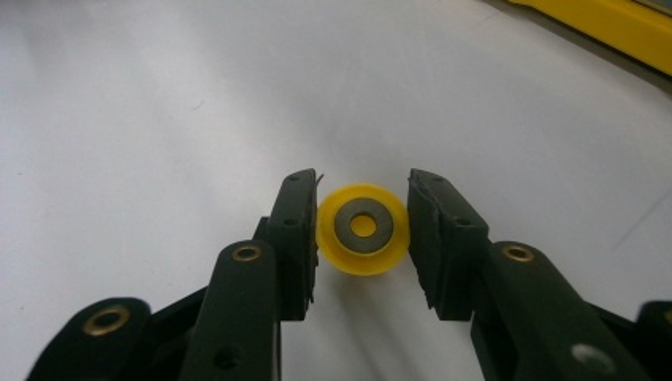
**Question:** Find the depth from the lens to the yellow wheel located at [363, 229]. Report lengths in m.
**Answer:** 0.090 m

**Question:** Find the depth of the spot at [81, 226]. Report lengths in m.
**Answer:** 0.138 m

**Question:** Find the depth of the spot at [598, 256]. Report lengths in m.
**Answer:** 0.125 m

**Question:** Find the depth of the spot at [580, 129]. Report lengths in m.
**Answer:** 0.154 m

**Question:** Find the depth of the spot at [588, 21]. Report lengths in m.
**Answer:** 0.168 m

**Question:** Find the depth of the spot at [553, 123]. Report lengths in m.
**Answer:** 0.157 m

